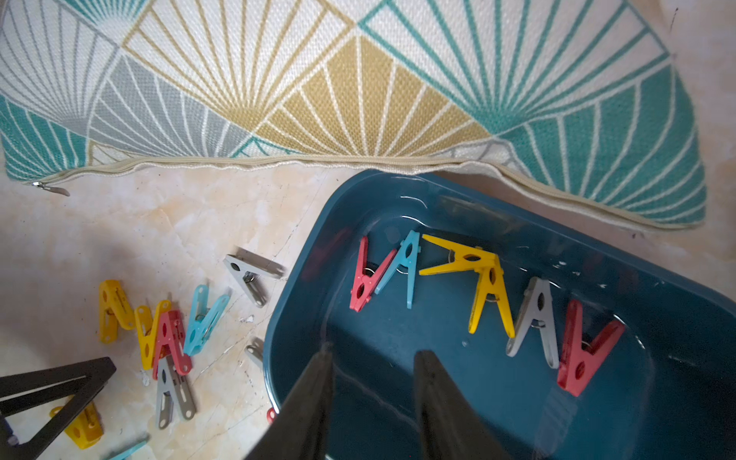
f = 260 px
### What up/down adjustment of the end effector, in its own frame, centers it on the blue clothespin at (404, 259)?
Down by 0.027 m.

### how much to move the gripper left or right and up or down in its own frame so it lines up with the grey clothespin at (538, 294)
Right by 0.119 m and down by 0.035 m.

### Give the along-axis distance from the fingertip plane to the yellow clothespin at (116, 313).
Approximately 0.130 m.

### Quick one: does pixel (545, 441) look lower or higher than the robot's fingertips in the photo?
Lower.

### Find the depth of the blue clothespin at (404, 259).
Approximately 0.207 m.

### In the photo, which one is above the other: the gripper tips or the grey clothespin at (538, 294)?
The grey clothespin at (538, 294).

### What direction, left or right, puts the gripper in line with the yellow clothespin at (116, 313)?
Left.

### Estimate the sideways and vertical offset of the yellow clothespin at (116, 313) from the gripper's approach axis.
Left by 0.258 m and down by 0.101 m.

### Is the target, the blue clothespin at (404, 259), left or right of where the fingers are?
Right.

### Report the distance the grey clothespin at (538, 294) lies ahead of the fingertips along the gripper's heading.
Approximately 0.083 m.

